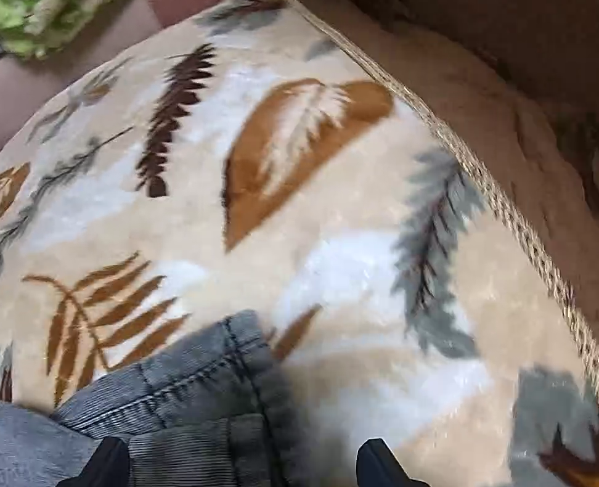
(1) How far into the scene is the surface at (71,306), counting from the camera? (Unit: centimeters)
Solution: Depth: 21 cm.
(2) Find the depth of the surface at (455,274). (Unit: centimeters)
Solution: It's 18 cm away.
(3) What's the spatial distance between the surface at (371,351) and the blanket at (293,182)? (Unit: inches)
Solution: It comes to 5 in.
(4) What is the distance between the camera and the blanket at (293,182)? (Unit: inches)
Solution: The camera is 9 in from the blanket at (293,182).
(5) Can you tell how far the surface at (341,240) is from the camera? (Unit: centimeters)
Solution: Maybe 21 cm.
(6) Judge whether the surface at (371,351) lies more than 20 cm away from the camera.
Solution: no
